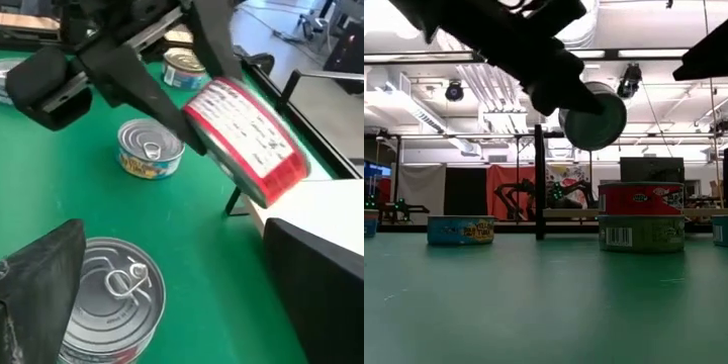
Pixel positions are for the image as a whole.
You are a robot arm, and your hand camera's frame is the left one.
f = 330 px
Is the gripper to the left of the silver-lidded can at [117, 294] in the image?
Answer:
no
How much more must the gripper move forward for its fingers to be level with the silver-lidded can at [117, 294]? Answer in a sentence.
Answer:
The silver-lidded can at [117, 294] lies ahead of the gripper tips, along the gripper axis, by 90 mm.
